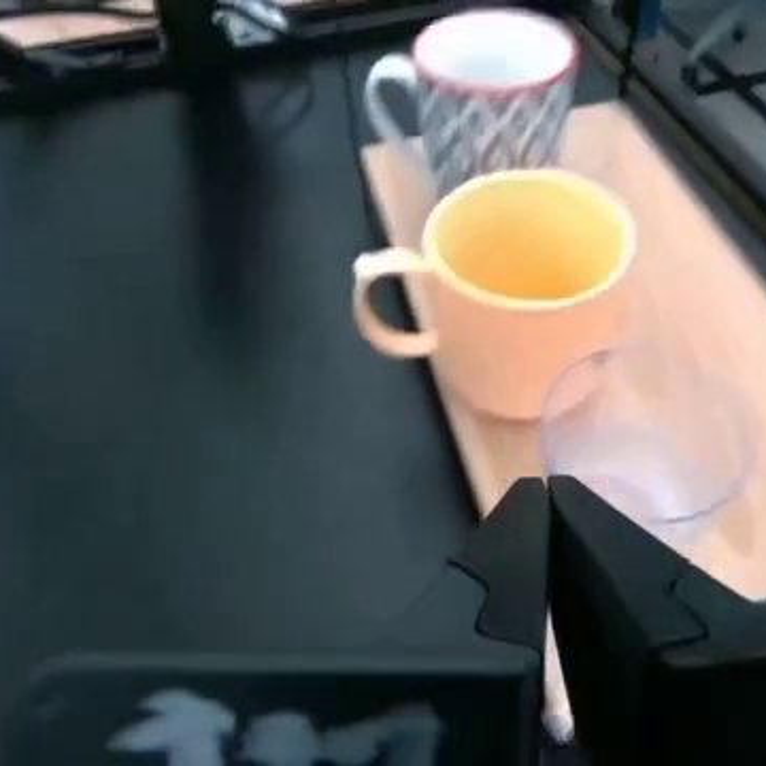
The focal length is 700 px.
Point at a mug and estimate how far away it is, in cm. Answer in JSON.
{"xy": [522, 262], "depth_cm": 32.5}
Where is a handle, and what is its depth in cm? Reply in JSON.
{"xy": [403, 343], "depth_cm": 33.4}
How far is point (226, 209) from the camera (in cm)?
50.3
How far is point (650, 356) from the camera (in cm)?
36.8
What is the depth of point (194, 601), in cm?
33.1
